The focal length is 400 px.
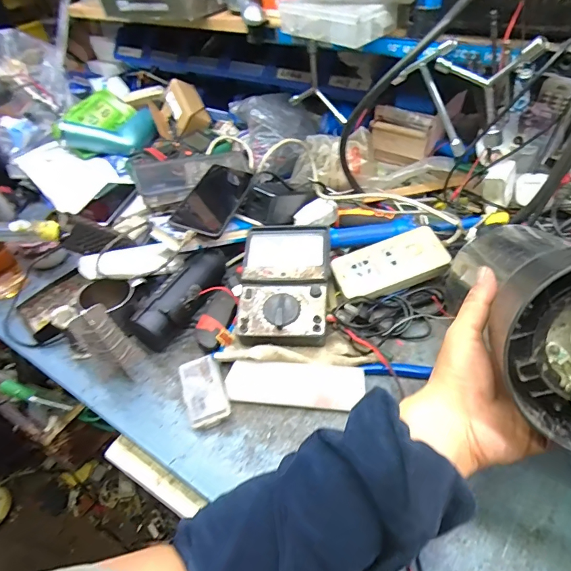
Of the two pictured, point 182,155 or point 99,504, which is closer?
point 182,155

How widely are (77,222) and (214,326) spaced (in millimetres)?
219

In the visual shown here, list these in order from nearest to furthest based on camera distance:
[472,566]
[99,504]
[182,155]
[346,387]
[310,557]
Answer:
[310,557]
[472,566]
[346,387]
[182,155]
[99,504]

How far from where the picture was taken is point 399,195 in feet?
2.10

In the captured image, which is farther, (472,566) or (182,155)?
(182,155)

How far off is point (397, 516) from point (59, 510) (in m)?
1.26

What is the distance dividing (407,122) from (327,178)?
0.17m

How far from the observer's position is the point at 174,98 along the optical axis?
85.6cm

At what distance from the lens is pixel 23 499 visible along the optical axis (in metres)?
1.17

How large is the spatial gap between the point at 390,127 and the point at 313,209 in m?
0.22

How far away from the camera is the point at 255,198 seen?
606 millimetres

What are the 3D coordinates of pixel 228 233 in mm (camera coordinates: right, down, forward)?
(-84, -77, 590)

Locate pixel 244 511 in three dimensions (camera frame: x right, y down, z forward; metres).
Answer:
(-0.032, 0.176, 0.311)

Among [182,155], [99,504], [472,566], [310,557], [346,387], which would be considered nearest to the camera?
[310,557]

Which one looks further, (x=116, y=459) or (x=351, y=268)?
(x=351, y=268)

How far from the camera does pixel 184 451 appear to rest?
429mm

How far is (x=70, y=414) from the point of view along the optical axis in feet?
1.85

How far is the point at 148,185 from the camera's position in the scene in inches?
26.23

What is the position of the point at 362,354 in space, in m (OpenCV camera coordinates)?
(0.094, 0.084, 0.490)

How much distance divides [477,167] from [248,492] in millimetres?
559

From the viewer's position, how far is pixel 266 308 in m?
0.50

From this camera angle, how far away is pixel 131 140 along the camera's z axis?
2.691ft

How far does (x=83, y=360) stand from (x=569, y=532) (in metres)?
0.55
